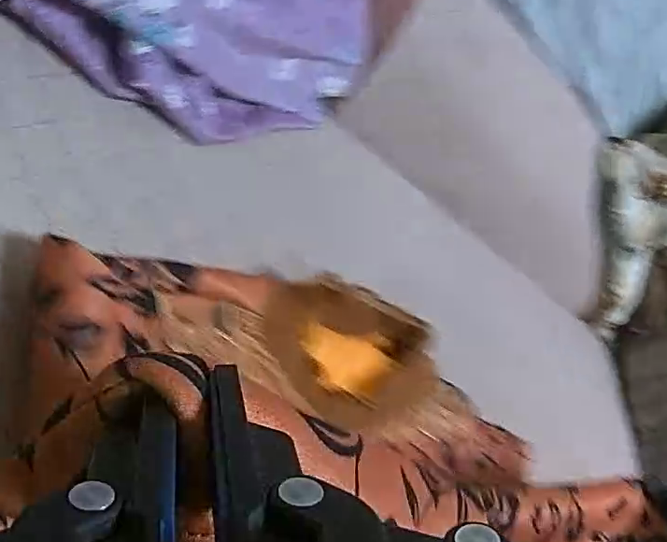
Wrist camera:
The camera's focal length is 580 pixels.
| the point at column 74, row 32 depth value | 32.0 centimetres |
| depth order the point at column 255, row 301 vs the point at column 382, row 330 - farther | the point at column 382, row 330 |
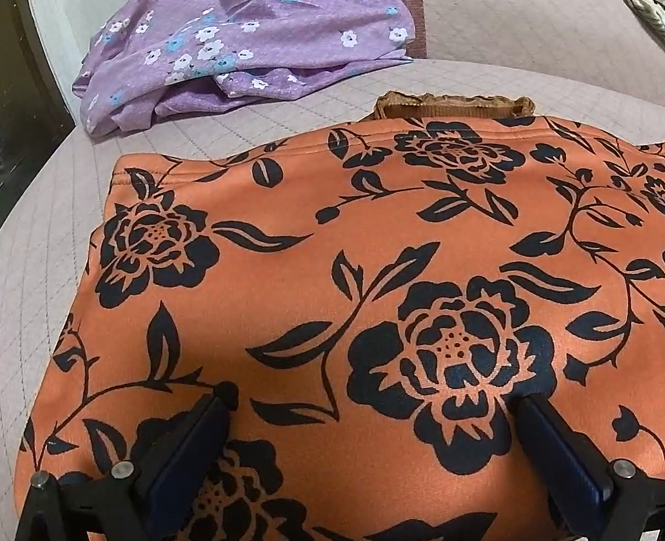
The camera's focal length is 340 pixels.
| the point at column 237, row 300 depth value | 13.1 centimetres |
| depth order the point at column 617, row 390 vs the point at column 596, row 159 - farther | the point at column 596, row 159 |
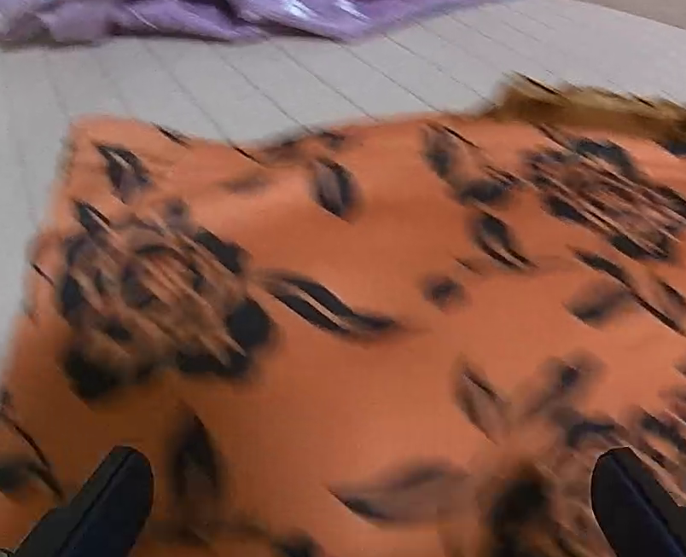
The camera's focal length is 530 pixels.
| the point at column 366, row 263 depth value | 16.9 centimetres |
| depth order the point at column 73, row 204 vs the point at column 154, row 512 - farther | the point at column 73, row 204 |
